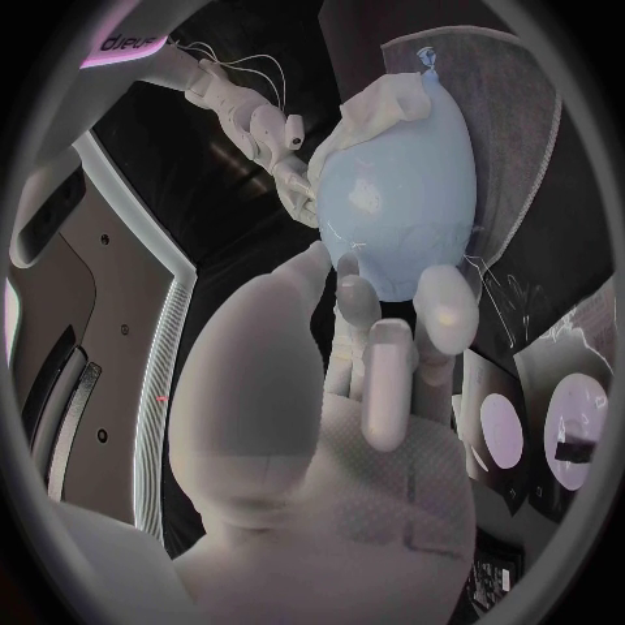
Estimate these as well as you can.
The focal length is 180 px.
How far away does point x=168, y=294 sit from the point where this was shot? Report lengths in inches. Answer in JSON.
Answer: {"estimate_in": 42.3}
Need depth of point x=227, y=294 from the camera. Report lengths in inches. Answer in JSON.
Answer: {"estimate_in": 41.7}
From where this photo was taken, how far away is point x=171, y=255? Report lengths in inches. Answer in JSON.
Answer: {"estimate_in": 43.7}
Roughly how far is point x=168, y=294 from point x=171, y=255 in the actual scene? Report lengths in inches. Answer in JSON.
Answer: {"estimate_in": 10.3}
need distance point x=197, y=245 to point x=244, y=232
Report lengths in inches. Answer in JSON.
Answer: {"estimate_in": 17.3}
What is the depth value of point x=222, y=258? Report lengths in inches. Answer in JSON.
Answer: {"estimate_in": 48.9}
the depth at point x=197, y=245? Report lengths in inches. Answer in JSON.
Answer: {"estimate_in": 47.9}
